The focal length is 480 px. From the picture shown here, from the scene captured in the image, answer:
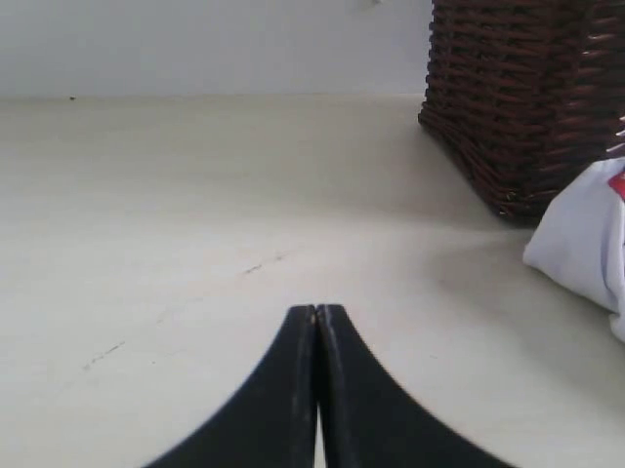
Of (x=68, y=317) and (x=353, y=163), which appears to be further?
(x=353, y=163)

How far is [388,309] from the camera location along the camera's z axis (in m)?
0.342

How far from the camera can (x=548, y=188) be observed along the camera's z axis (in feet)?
1.368

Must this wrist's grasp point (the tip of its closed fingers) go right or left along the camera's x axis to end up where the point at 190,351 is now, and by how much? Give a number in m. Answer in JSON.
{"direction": "left", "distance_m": 0.078}

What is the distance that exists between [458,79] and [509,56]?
85 mm

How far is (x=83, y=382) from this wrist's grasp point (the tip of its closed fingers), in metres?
0.226

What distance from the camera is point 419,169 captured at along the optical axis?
1.674 ft

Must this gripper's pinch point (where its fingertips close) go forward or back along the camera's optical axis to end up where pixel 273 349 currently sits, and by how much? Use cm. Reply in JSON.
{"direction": "back", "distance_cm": 2.7}

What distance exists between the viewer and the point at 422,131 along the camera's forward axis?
0.586 metres

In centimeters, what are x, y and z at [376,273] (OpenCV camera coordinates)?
(5.1, 4.8, 37.3)

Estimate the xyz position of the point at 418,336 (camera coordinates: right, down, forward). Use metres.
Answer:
(0.072, 0.083, 0.322)

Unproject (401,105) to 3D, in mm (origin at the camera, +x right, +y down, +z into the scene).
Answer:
(123, -144, 650)

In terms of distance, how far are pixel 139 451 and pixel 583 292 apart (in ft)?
0.991

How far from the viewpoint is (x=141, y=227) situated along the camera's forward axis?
0.413m

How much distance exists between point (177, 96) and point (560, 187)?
0.479 metres

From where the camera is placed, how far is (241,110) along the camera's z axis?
2.030 ft

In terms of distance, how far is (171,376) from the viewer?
0.959 feet

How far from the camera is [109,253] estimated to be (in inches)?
15.08

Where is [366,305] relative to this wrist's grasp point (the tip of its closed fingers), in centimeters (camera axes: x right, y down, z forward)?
(3.8, 3.5, 22.5)

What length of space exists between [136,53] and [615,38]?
20.78 inches

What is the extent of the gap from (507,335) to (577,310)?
6.4 centimetres

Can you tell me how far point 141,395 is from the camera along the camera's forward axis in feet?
0.924

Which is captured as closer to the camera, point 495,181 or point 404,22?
point 495,181

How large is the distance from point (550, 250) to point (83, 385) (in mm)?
325

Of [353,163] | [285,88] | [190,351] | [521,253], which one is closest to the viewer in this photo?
[190,351]

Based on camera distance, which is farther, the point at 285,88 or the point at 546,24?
the point at 285,88

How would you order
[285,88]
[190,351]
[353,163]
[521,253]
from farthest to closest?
1. [285,88]
2. [353,163]
3. [521,253]
4. [190,351]
